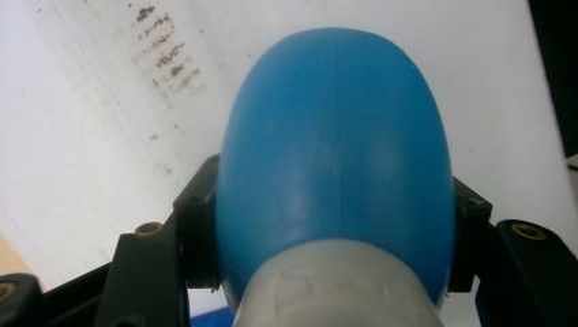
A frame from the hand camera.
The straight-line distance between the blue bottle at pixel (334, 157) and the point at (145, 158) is 0.23 m.
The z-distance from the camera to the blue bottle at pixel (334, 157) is 0.07 m.
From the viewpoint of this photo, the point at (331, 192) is 0.07 m away.
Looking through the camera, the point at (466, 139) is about 0.22 m away.
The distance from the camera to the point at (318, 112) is 0.08 m.
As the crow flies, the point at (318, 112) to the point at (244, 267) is 0.04 m.
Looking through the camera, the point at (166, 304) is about 0.05 m away.
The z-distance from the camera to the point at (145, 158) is 0.26 m.
